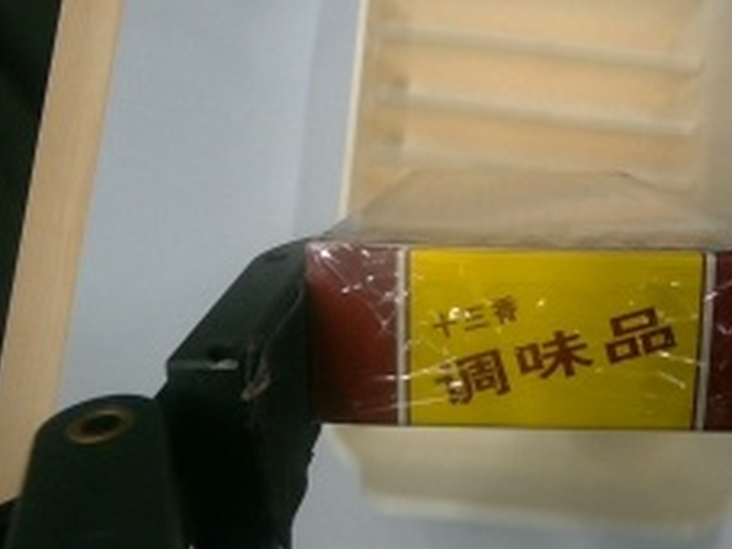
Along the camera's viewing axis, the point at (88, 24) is 0.34 meters out.
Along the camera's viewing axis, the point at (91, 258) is 0.32 meters out.
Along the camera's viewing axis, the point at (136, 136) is 0.32 meters out.
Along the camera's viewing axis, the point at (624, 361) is 0.07 meters out.
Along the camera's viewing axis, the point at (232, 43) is 0.32 meters out.
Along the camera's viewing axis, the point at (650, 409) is 0.07 meters out.
